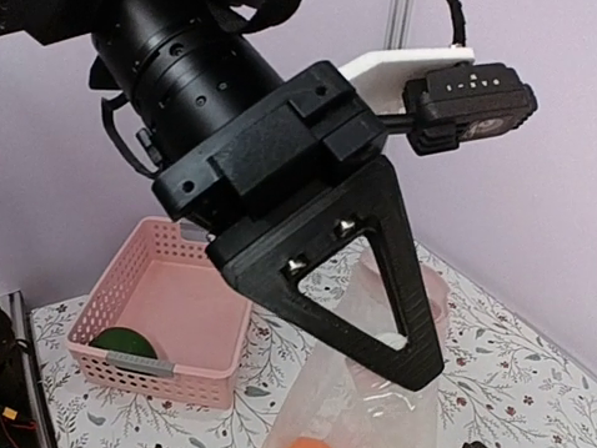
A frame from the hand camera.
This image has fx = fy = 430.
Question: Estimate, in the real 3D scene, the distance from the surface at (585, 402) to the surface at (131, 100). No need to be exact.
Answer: Approximately 675 millimeters

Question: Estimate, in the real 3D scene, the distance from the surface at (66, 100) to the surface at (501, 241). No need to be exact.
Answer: Approximately 730 millimeters

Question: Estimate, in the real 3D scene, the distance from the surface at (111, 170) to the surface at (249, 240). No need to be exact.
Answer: Approximately 553 millimeters

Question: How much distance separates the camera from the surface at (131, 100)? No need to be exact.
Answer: Approximately 159 millimeters

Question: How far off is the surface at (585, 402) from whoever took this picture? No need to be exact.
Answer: Approximately 495 millimeters

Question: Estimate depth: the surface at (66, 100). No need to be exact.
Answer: Approximately 520 millimeters

